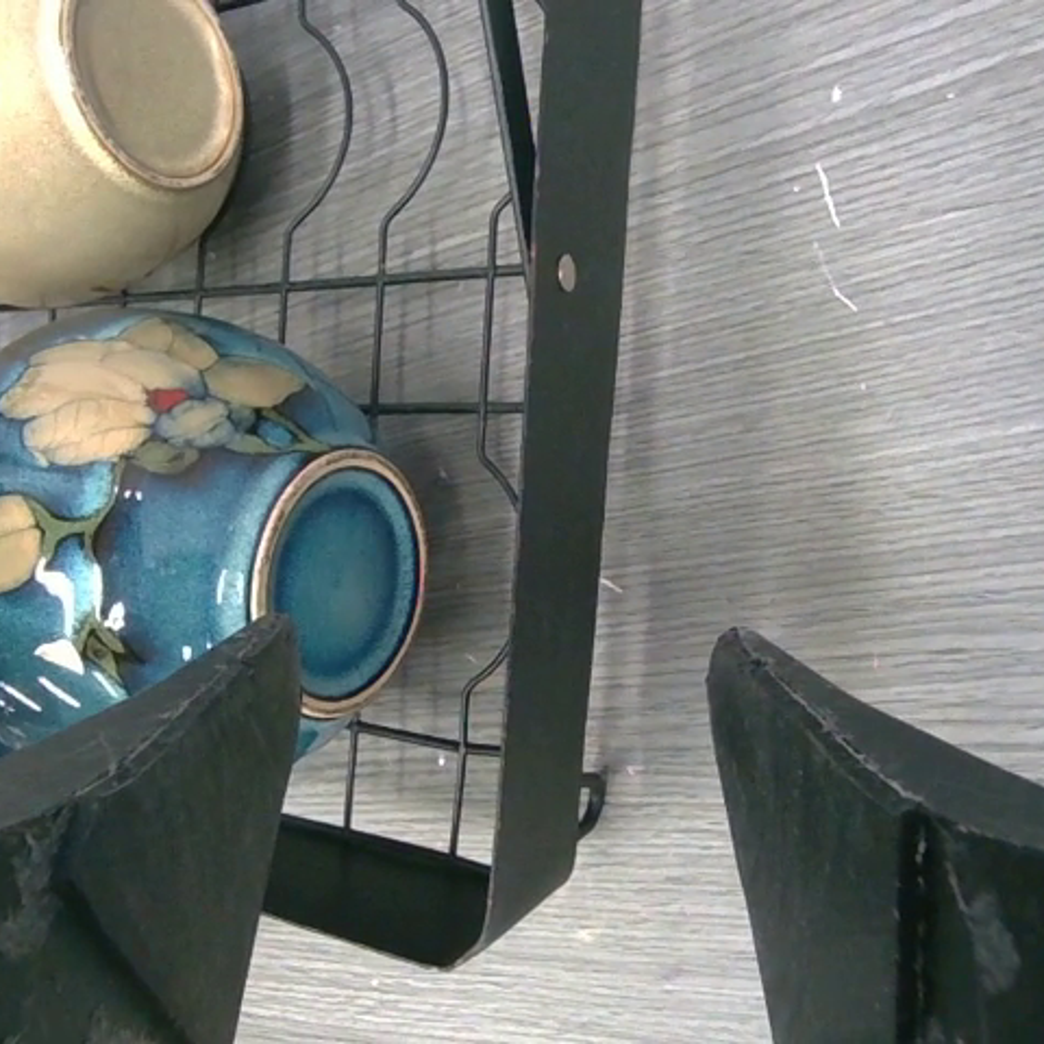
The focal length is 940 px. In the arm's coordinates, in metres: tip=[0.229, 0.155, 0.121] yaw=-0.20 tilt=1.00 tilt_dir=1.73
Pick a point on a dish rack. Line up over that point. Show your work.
Dish rack: at (401, 77)
Spot straight below the gripper: (710, 615)
Error right in the picture ≈ -0.090 m
Error up in the picture ≈ 0.160 m
Picture right, in the arm's axes = (cos(yaw), sin(yaw)) = (cos(-0.20), sin(-0.20)) = (0.980, -0.199)
Picture up, in the arm's axes = (-sin(yaw), cos(yaw)) = (0.199, 0.980)
Move = error right × picture right + error up × picture up = -0.090 × (0.980, -0.199) + 0.160 × (0.199, 0.980) = (-0.056, 0.175) m
Goal = tip + move = (0.229, 0.155) + (-0.056, 0.175) = (0.173, 0.330) m
Length of the move = √((-0.056)² + 0.175²) = 0.184 m
Lined up already (within 0.02 m)? 0.184 ≥ 0.02, so no
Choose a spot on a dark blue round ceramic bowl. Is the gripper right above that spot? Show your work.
Dark blue round ceramic bowl: at (157, 494)
Spot straight below the gripper: (710, 615)
Error right in the picture ≈ -0.073 m
Error up in the picture ≈ 0.027 m
Picture right, in the arm's axes = (cos(yaw), sin(yaw)) = (cos(-0.20), sin(-0.20)) = (0.980, -0.199)
Picture up, in the arm's axes = (-sin(yaw), cos(yaw)) = (0.199, 0.980)
Move = error right × picture right + error up × picture up = -0.073 × (0.980, -0.199) + 0.027 × (0.199, 0.980) = (-0.066, 0.041) m
Goal = tip + move = (0.229, 0.155) + (-0.066, 0.041) = (0.163, 0.196) m
Length of the move = √((-0.066)² + 0.041²) = 0.078 m
Lined up (within 0.02 m)? 0.078 ≥ 0.02, so no
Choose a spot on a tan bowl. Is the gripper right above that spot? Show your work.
Tan bowl: at (35, 118)
Spot straight below the gripper: (710, 615)
Error right in the picture ≈ -0.132 m
Error up in the picture ≈ 0.120 m
Picture right, in the arm's axes = (cos(yaw), sin(yaw)) = (cos(-0.20), sin(-0.20)) = (0.980, -0.199)
Picture up, in the arm's axes = (-sin(yaw), cos(yaw)) = (0.199, 0.980)
Move = error right × picture right + error up × picture up = -0.132 × (0.980, -0.199) + 0.120 × (0.199, 0.980) = (-0.105, 0.144) m
Goal = tip + move = (0.229, 0.155) + (-0.105, 0.144) = (0.124, 0.299) m
Length of the move = √((-0.105)² + 0.144²) = 0.178 m
Lined up (within 0.02 m)? 0.178 ≥ 0.02, so no
